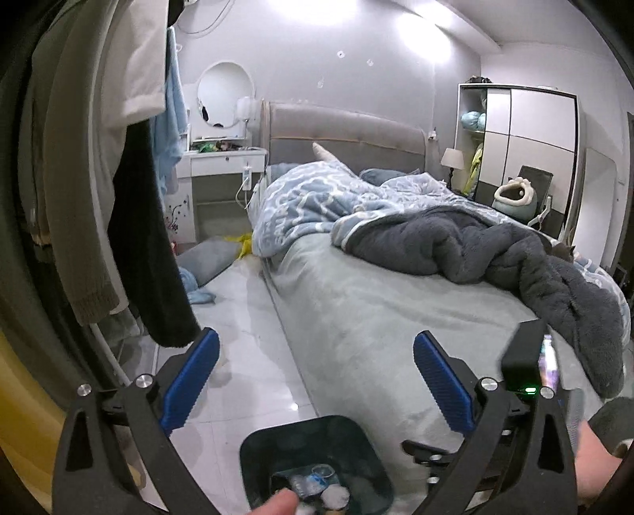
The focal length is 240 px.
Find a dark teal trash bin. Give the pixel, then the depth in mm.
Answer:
[254,448], 319 mm

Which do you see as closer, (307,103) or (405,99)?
(307,103)

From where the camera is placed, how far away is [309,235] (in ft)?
2.531

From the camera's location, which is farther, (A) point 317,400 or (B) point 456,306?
(A) point 317,400

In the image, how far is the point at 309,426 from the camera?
37.1 cm

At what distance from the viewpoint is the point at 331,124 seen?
1.645 metres

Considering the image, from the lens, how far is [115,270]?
1.085ft

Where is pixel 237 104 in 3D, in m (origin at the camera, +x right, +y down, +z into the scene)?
(-0.528, -1.072, 1.348)

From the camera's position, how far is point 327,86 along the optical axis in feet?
5.302

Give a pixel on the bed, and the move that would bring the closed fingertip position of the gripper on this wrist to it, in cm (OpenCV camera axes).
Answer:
(377, 309), offset (11.6, 5.4, 30.6)

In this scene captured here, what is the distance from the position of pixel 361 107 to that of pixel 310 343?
199.6 centimetres

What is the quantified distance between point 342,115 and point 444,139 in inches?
52.41

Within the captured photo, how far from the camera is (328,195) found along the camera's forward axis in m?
0.823

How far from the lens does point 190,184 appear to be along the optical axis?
134.1 cm

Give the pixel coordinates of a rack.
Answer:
(109, 354)

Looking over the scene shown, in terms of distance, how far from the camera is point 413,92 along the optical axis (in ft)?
6.059

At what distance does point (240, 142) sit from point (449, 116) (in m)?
2.261

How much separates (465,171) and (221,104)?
2648 millimetres

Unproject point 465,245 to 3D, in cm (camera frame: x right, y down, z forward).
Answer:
(39.0, -4.4, 54.2)

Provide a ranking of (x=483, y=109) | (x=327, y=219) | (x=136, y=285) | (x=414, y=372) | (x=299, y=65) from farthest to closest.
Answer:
(x=483, y=109) → (x=299, y=65) → (x=327, y=219) → (x=136, y=285) → (x=414, y=372)
